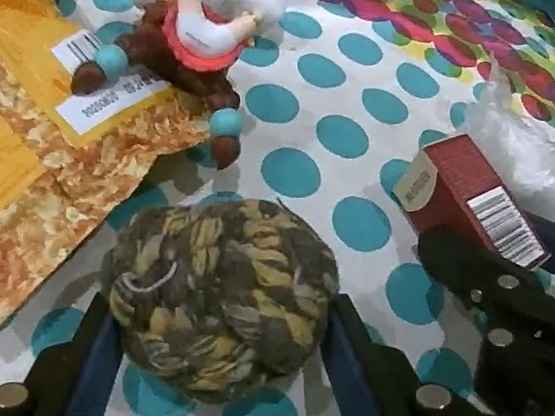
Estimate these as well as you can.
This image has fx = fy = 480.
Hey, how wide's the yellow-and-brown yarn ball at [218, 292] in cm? 5.3 cm
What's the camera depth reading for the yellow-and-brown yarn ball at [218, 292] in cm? 10.0 cm
